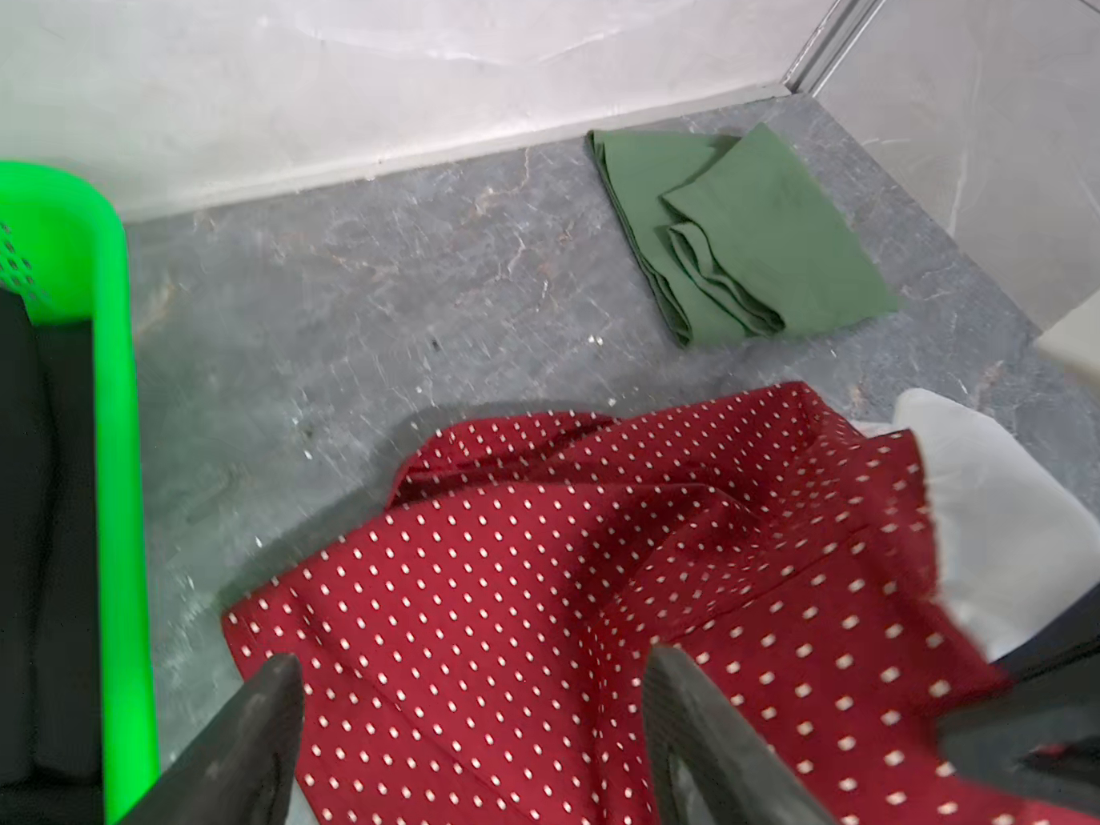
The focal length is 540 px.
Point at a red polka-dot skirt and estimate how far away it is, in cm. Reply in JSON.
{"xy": [723, 530], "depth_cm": 30.0}
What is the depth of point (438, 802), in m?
0.268
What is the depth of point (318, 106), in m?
0.445
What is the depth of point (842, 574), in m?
0.187
